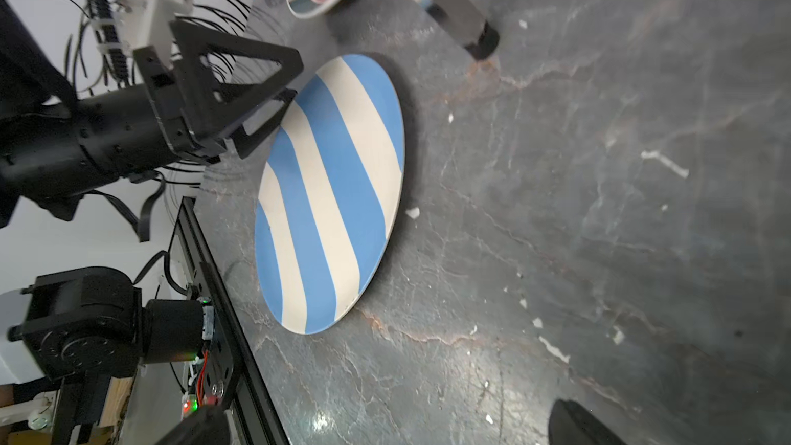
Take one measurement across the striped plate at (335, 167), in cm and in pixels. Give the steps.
Real size ≈ 19.9 cm
Opposite edges: (290, 330), (368, 57)
Size in pixels = sqrt((368 - 290)^2 + (330 - 57)^2) = 284 px
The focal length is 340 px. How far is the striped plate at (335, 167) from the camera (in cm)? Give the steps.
Distance = focal length * real size / size in pixels = 340 * 19.9 / 284 = 23.8 cm
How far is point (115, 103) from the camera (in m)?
0.23
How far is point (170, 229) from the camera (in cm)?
64.2
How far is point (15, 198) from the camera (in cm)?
23.6
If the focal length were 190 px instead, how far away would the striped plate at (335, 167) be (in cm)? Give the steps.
Distance = focal length * real size / size in pixels = 190 * 19.9 / 284 = 13.3 cm
